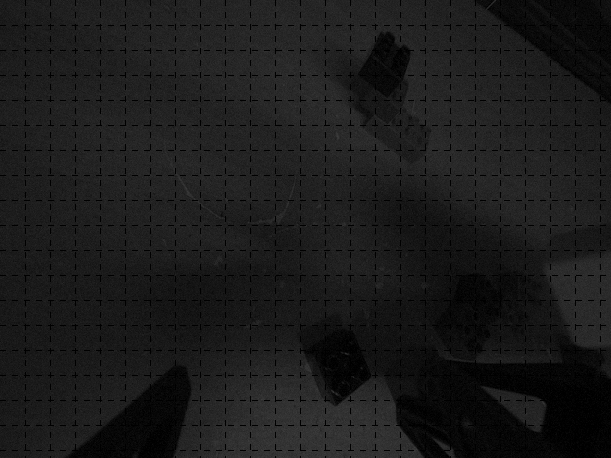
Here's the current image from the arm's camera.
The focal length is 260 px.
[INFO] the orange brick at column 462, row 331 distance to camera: 20.7 cm
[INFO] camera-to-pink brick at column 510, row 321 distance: 23.3 cm
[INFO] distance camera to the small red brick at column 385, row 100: 22.5 cm
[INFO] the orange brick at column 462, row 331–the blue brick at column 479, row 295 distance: 4.1 cm
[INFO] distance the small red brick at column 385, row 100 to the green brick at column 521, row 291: 22.1 cm
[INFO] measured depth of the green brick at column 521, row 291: 25.4 cm
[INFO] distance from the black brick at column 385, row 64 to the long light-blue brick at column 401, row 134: 6.4 cm
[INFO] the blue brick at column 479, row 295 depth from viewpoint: 22.7 cm
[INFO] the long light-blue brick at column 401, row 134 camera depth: 24.6 cm
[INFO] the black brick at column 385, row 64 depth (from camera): 20.4 cm
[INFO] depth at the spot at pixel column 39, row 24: 17.0 cm
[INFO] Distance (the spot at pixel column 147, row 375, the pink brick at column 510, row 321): 29.1 cm
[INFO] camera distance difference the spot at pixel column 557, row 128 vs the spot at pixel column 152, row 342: 27.7 cm
